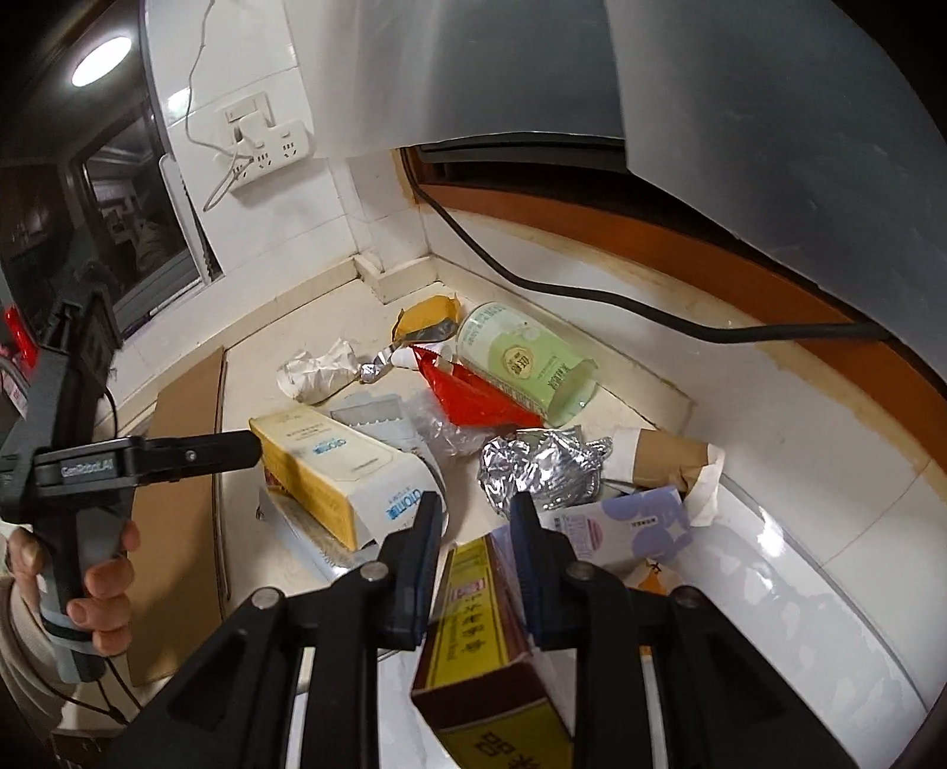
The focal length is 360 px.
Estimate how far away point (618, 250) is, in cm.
19.9
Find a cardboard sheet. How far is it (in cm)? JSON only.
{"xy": [185, 508], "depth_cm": 25.9}
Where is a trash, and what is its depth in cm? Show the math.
Pixel: (554, 465)
Edge pixels: (478, 479), (605, 458)
Apparent span = sqrt((605 - 478)^2 + (479 - 458)^2) = 129 px
True span: about 7.7 cm
Distance = focal length * true span / apparent span = 360 * 7.7 / 129 = 21.5 cm
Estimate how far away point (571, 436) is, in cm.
20.8
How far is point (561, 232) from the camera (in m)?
0.235
